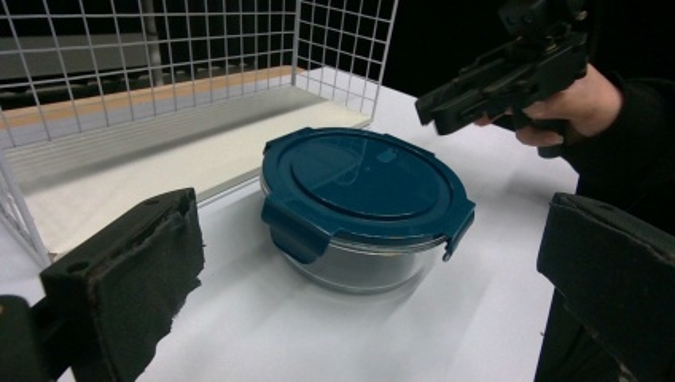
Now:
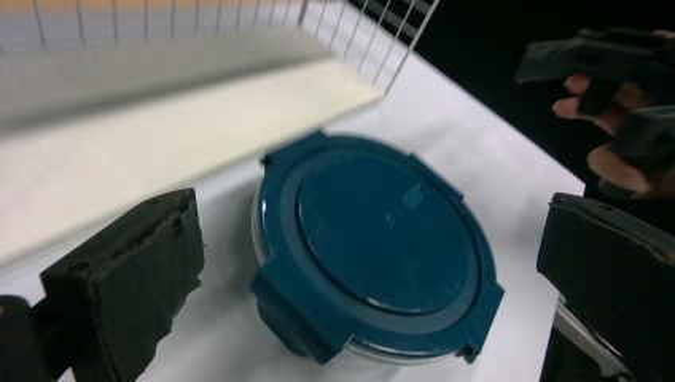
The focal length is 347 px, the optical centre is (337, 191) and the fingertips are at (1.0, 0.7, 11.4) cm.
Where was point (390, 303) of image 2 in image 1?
[371, 211]
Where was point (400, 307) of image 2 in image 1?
[381, 214]
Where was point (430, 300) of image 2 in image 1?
[407, 209]
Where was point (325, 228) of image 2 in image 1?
[314, 176]
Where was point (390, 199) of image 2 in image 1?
[368, 158]
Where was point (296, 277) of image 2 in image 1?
[294, 201]
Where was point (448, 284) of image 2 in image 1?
[422, 200]
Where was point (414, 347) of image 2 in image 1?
[394, 234]
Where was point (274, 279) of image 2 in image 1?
[276, 202]
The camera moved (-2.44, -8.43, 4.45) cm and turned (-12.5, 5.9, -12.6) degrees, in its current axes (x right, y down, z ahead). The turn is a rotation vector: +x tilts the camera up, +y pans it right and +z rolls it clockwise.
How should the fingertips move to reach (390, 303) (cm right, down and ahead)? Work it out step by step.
Match in image 1: (371, 211)
Lens distortion: small
Without the rotation = (371, 211) rotated by (12.5, -5.9, 12.6) degrees = (339, 138)
Disparity in y = 138 - 303 = -165 px
Pixels from centre = 138 - 191 = -53 px
Depth = (focal length * move down - pixels from centre * move ahead) / disparity = (347 * (-8.43) - (-53) * 4.45) / (-165) = (-2925.21 - (-235.85)) / (-165) = -2689.36 / (-165) = 16.3 cm
Right of the camera = (x - centre x) * depth / focal length = (390 - 337) * 16.3 / 347 = 2.5 cm
Down from the camera = (y - centre y) * depth / focal length = (303 - 191) * 16.3 / 347 = 5.3 cm
Offset = (right, down, depth) - fingertips = (2.5, 5.3, 16.3) - (1.0, 0.7, 11.4) = (1.5, 4.6, 4.9) cm
Between the fingers? no
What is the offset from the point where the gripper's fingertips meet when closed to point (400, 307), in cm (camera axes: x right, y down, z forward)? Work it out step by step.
Match in image 1: (381, 214)
Lens distortion: small
Without the rotation = (381, 214) rotated by (12.5, -5.9, 12.6) degrees = (348, 144)
Disparity in y = 144 - 307 = -163 px
Pixels from centre = 144 - 191 = -47 px
Depth = (focal length * move down - pixels from centre * move ahead) / disparity = (347 * (-8.43) - (-47) * 4.45) / (-163) = (-2925.21 - (-209.15)) / (-163) = -2716.06 / (-163) = 16.7 cm
Right of the camera = (x - centre x) * depth / focal length = (400 - 337) * 16.7 / 347 = 3.0 cm
Down from the camera = (y - centre y) * depth / focal length = (307 - 191) * 16.7 / 347 = 5.6 cm
Offset = (right, down, depth) - fingertips = (3.0, 5.6, 16.7) - (1.0, 0.7, 11.4) = (2.0, 4.9, 5.3) cm
Between the fingers? no
